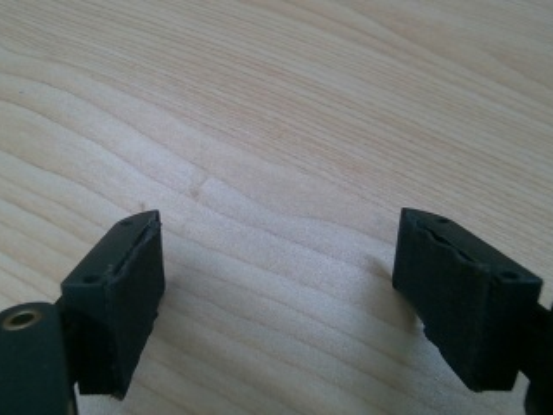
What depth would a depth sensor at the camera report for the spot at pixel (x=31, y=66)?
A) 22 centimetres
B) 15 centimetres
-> B)
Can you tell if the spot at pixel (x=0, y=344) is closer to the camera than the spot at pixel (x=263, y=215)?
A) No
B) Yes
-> B)
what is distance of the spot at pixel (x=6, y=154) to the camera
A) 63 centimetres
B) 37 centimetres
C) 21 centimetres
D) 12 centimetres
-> D)
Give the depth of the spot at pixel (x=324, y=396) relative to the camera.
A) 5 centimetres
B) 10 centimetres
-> B)
